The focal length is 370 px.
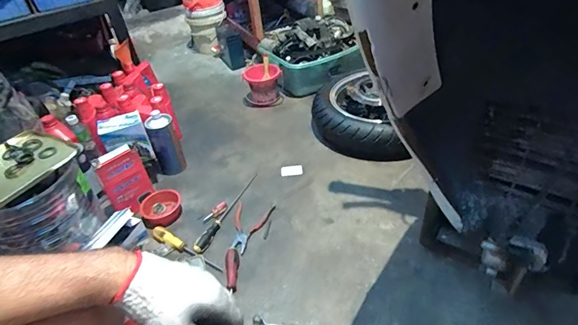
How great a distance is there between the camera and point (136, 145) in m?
1.18

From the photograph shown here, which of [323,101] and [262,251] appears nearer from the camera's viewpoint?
[262,251]

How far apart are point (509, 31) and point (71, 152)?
0.97m

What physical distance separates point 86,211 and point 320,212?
63.5cm

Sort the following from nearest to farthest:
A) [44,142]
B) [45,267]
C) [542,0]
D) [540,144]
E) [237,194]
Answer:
[45,267]
[542,0]
[540,144]
[44,142]
[237,194]

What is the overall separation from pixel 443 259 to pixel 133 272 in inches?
31.91

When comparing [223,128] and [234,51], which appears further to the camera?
[234,51]

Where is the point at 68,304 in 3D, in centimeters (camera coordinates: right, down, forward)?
(-20.0, 12.9, 33.8)

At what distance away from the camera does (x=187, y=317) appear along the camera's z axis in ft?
1.20

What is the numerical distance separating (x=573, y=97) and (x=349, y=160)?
2.551 feet

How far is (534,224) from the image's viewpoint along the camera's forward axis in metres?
0.59

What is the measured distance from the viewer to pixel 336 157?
1285 millimetres

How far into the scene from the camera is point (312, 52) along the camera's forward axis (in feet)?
5.18

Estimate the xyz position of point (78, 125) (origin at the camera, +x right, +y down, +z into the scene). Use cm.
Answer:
(-73.5, -12.8, 130.2)

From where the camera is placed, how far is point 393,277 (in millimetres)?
911

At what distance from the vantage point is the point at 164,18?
2247mm

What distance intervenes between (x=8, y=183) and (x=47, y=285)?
2.277 feet

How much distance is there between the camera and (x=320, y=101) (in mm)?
1385

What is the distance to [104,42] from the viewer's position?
72.06 inches

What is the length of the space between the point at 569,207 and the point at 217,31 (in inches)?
72.57

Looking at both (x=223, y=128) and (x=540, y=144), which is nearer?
(x=540, y=144)

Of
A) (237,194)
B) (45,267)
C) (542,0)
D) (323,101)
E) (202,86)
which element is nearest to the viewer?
(45,267)

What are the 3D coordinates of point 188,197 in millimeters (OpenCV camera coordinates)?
(-319, 110, 1183)
